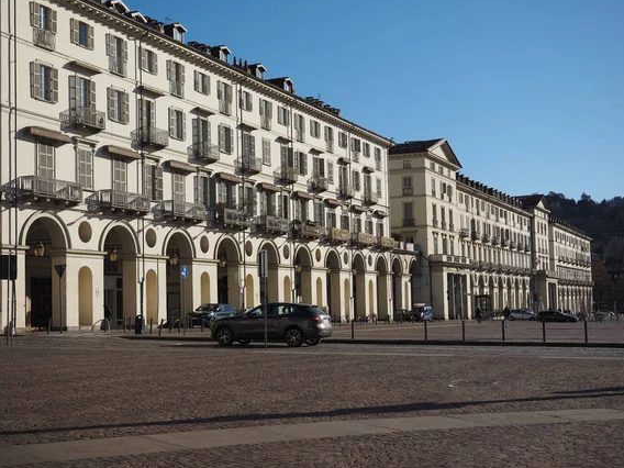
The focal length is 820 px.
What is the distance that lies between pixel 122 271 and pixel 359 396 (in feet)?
131

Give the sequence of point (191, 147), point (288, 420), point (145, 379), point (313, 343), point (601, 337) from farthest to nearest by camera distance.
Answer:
point (191, 147)
point (601, 337)
point (313, 343)
point (145, 379)
point (288, 420)

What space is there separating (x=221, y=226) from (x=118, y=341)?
21641 millimetres

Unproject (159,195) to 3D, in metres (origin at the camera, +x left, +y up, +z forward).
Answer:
(9.25, 2.37, 50.08)

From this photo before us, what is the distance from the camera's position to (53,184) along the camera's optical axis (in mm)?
41201

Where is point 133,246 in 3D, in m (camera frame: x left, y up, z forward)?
(10.27, -0.73, 47.39)

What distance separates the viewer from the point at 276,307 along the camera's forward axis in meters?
29.6

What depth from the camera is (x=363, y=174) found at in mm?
79132

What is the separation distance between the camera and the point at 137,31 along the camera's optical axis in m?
48.3

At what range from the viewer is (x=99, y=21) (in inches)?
1796

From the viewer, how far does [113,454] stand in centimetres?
829

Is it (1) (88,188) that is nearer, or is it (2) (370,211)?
(1) (88,188)

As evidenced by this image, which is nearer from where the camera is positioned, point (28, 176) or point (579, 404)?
point (579, 404)

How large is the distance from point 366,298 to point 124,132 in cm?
3523

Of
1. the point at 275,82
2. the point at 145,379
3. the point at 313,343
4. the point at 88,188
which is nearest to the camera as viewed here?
the point at 145,379

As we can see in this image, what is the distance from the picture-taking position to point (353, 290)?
76.6 meters

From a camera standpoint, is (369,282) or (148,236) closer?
(148,236)

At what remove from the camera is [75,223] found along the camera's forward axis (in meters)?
43.0

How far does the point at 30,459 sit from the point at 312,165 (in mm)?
61717

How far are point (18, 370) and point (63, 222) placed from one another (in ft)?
82.0

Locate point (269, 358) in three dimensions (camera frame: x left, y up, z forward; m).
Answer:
(1.14, -3.36, 22.19)

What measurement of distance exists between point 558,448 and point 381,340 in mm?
22862

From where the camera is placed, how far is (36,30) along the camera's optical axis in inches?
1625
